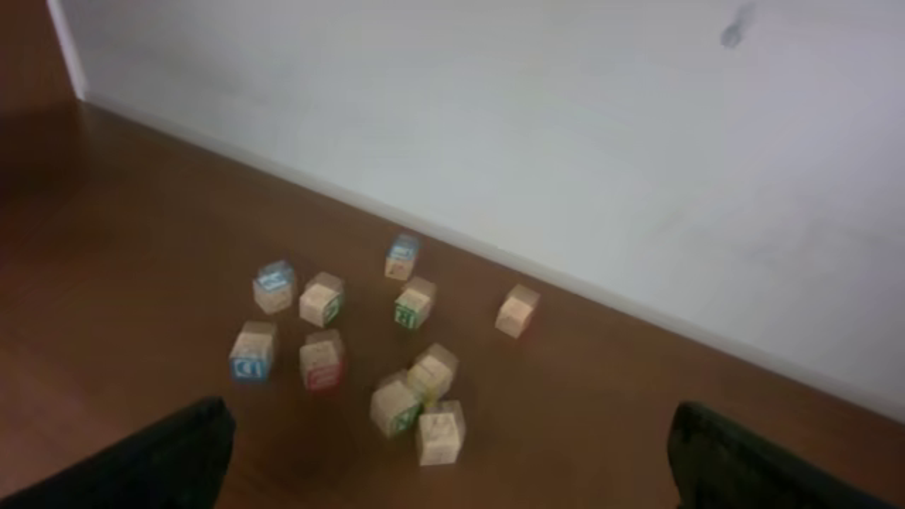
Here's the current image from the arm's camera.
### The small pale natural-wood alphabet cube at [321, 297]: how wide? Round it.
0.04 meters

